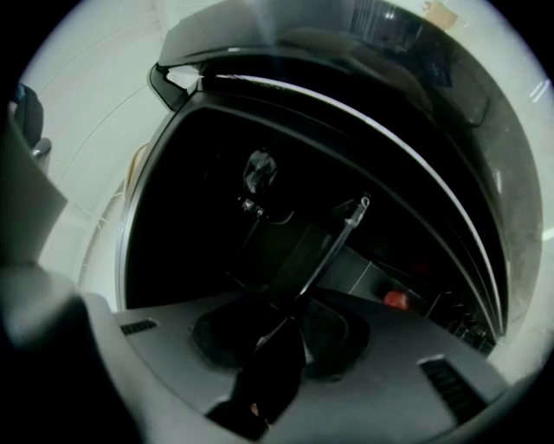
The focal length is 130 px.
Distance of the surface at x=359, y=277 relative to the surface at x=371, y=279?
(1) 2.7 in
(2) 4.1 in
(3) 1.7 in
Answer: (3) 1.7 in
Using depth, how far is the surface at x=245, y=242 from the surface at x=367, y=260?
(1) 13.8 in
(2) 26.3 in
(3) 50.2 in
(4) 7.2 in
Answer: (1) 13.8 in
Camera-to-surface at x=245, y=242 range?
(1) 14.4 in
(2) 22.7 in
Answer: (1) 14.4 in
Where along the depth axis is the surface at x=382, y=276, counting from the camera?
(1) 7.4 in
(2) 12.3 in
(3) 20.4 in
Answer: (2) 12.3 in
distance from camera to the surface at x=349, y=255?
(1) 12.8 in
(2) 29.6 in
(3) 19.5 in
(4) 45.0 in
Answer: (1) 12.8 in
depth from camera for the surface at x=371, y=279
(1) 19.7 in
(2) 12.4 in
Answer: (2) 12.4 in
